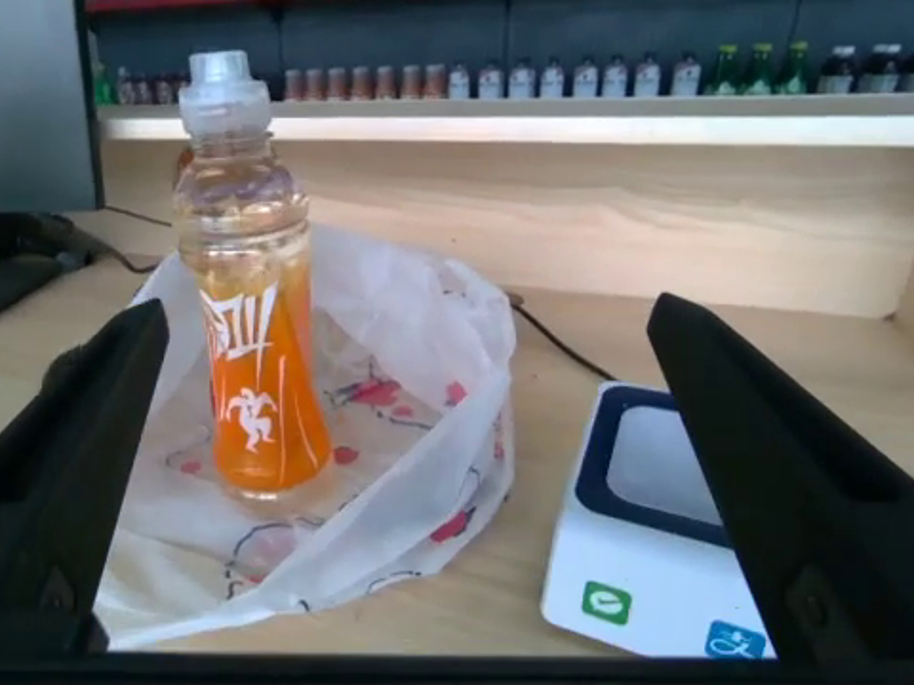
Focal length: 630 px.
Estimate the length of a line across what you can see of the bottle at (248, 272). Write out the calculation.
Real size ~ 22.0 cm
Opposite edges: (223, 53), (275, 497)
Apparent size = sqrt((275 - 223)**2 + (497 - 53)**2) = 447 px
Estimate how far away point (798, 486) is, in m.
0.078
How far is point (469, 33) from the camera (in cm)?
180.9
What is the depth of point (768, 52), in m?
1.551
